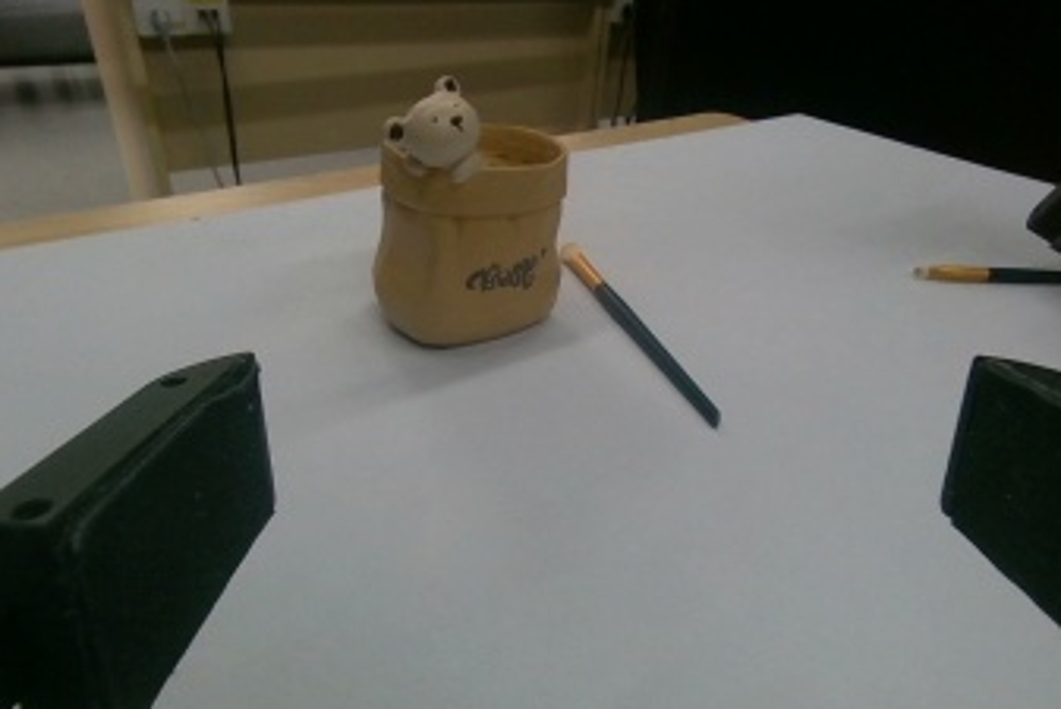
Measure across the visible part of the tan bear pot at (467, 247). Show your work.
Physical span ≈ 7.2 cm
Edges: (382, 229), (555, 242)
Apparent span = √((555 − 382)² + (242 − 229)²) = 173 px
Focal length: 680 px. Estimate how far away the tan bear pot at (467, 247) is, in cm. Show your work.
Depth = focal length × physical span ÷ apparent span = 680 × 7.2 ÷ 173 = 28.3 cm
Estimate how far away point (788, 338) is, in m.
0.317
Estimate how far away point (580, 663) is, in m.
0.174
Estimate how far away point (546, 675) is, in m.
0.170
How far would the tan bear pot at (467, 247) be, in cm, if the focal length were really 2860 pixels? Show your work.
Depth = focal length × physical span ÷ apparent span = 2860 × 7.2 ÷ 173 = 119.0 cm
